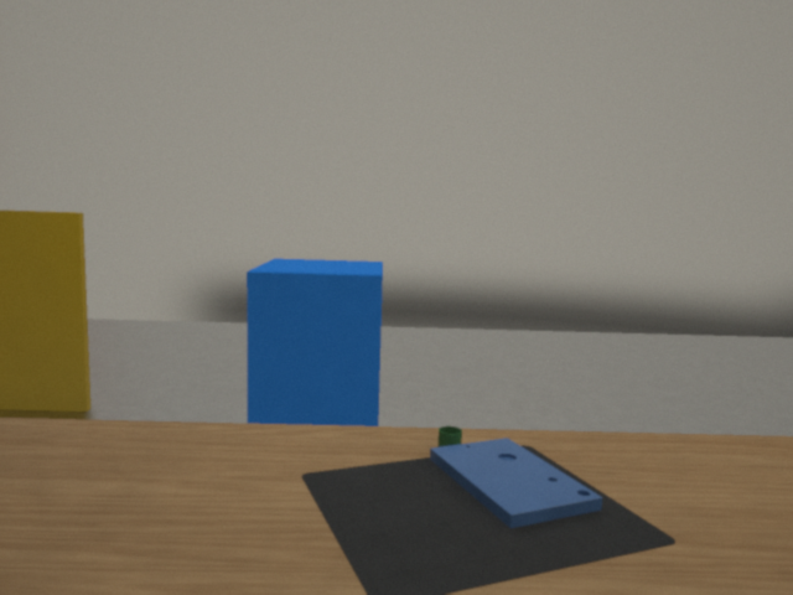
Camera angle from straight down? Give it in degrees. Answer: 82
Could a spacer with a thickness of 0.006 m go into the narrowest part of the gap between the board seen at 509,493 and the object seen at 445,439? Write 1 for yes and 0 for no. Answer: 1
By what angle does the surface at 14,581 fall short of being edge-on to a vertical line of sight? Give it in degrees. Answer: 90
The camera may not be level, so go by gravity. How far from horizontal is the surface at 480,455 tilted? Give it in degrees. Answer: 0
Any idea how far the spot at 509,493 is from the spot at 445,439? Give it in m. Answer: 0.160
